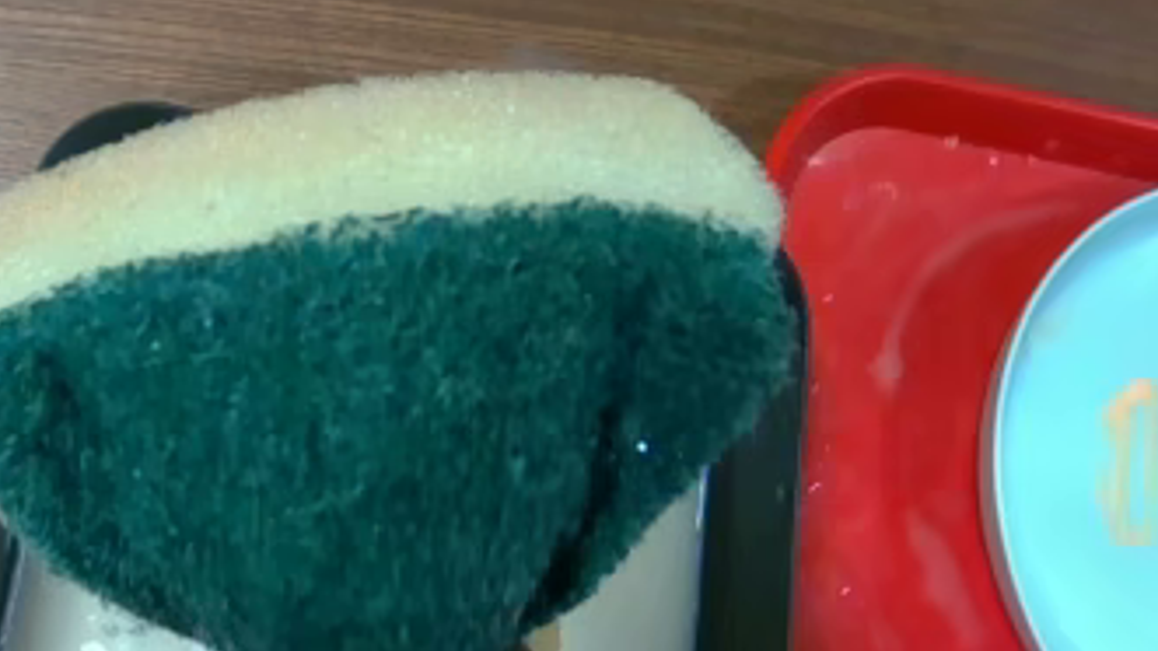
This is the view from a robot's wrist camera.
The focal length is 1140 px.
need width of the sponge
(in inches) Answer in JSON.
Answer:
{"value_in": 1.5}
